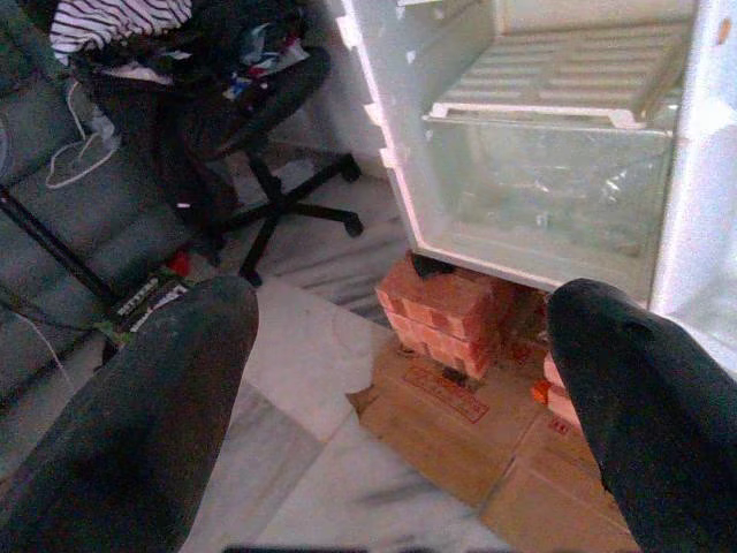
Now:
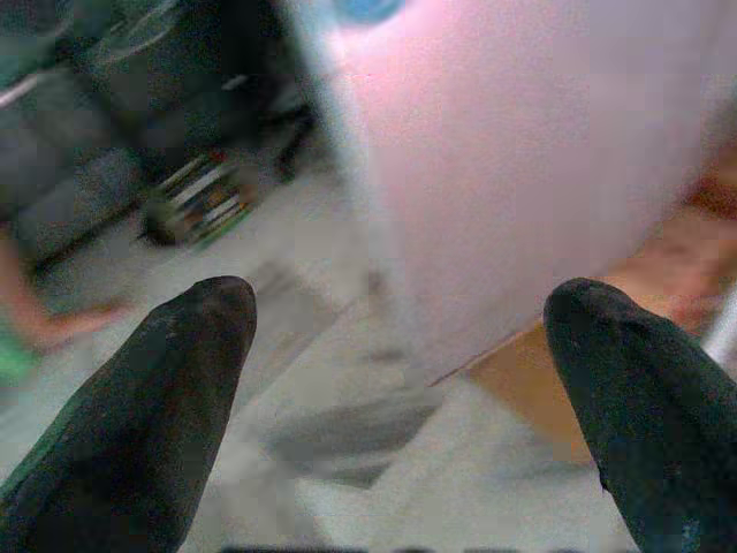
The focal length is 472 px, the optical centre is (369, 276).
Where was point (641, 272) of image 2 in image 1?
hidden
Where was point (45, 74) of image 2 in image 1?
out of view
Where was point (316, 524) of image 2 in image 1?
out of view
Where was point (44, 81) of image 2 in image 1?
out of view
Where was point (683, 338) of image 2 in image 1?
on the gripper
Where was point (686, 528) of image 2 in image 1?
on the gripper
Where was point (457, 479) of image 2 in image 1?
out of view
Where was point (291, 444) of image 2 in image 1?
out of view
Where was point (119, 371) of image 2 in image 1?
on the gripper
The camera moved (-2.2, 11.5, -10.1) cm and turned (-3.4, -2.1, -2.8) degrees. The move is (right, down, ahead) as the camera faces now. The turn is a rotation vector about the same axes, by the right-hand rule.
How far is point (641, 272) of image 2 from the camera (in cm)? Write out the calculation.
In image 1: hidden, so can't triangulate
Depth ≈ 84.5 cm
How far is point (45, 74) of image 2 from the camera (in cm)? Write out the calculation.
In image 1: out of view, so can't triangulate
Depth ≈ 99.8 cm
